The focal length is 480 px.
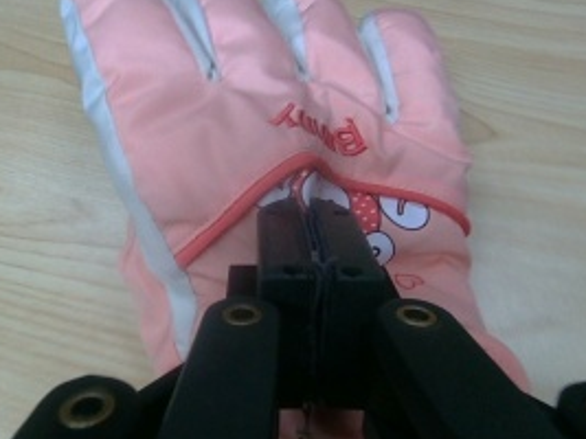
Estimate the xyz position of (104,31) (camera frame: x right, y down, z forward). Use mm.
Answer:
(-47, -46, 114)

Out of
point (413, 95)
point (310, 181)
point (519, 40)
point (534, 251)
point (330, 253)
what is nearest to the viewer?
point (330, 253)

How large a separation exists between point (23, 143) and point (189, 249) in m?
0.111

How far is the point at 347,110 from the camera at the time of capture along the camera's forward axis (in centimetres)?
11.8

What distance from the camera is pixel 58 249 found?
14.9 centimetres

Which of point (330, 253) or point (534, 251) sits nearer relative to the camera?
point (330, 253)

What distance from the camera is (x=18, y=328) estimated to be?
13.8cm

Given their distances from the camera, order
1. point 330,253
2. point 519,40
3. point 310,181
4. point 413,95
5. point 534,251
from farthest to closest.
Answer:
point 519,40 > point 534,251 > point 413,95 > point 310,181 > point 330,253

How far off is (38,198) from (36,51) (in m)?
0.070

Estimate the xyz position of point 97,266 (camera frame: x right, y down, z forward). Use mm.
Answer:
(-62, 15, 147)

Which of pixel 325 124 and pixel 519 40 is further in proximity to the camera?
pixel 519 40

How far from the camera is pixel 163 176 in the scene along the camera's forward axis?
0.097 metres

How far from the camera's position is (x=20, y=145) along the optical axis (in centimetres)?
16.6

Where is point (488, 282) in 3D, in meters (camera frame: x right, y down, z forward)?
(0.058, 0.019, 0.148)

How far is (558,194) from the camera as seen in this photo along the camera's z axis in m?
0.161

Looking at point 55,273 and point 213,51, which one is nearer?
point 213,51

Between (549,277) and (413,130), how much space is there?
0.066 m

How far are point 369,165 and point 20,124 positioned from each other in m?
0.134

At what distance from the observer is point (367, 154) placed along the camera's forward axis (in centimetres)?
11.5

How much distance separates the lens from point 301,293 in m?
0.078

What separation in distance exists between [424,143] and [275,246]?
0.057m

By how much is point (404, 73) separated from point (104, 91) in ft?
0.262

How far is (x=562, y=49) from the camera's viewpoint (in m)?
0.188
